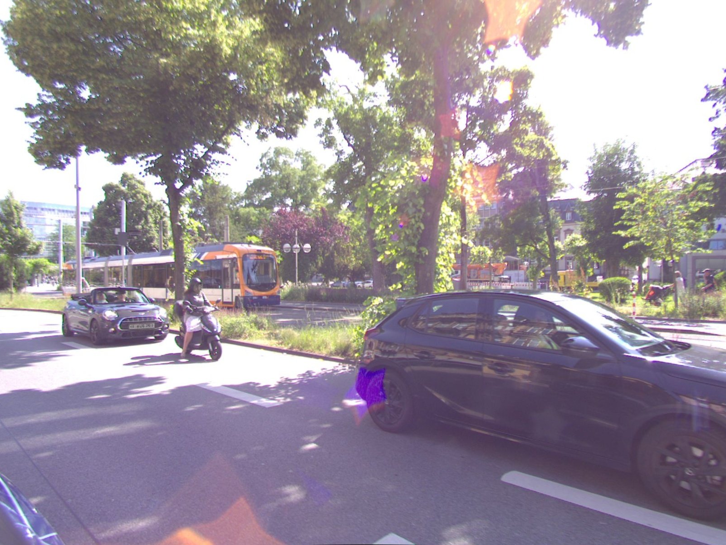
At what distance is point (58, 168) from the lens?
13551 millimetres

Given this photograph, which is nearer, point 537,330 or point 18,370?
point 537,330

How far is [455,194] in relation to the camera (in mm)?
8644

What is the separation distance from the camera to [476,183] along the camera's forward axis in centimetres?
861

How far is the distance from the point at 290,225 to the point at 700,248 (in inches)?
1142

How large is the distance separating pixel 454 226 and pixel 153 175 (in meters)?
9.72

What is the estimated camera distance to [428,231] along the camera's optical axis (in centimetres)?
851

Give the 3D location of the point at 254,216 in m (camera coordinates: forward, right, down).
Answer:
(56.88, -13.49, -6.76)

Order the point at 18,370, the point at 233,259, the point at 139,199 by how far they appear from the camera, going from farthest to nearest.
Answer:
the point at 139,199 → the point at 233,259 → the point at 18,370

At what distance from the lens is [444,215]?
874 cm

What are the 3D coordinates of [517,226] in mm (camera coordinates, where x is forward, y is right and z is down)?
(42659, 14705, -4264)

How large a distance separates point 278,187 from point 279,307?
1934 inches

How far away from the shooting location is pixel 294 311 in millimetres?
21490

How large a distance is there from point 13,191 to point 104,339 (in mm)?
25417

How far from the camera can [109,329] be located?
10.8 m

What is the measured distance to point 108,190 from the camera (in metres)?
60.5

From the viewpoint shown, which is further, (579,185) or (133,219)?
(133,219)

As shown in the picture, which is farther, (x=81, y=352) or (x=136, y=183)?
(x=136, y=183)

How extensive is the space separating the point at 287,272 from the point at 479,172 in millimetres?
31758

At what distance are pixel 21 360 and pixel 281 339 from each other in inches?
202

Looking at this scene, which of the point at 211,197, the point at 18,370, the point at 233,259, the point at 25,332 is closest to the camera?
the point at 18,370

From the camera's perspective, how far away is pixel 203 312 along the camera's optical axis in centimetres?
919

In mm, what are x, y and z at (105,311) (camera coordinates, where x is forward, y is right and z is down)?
(11008, -6195, 906)
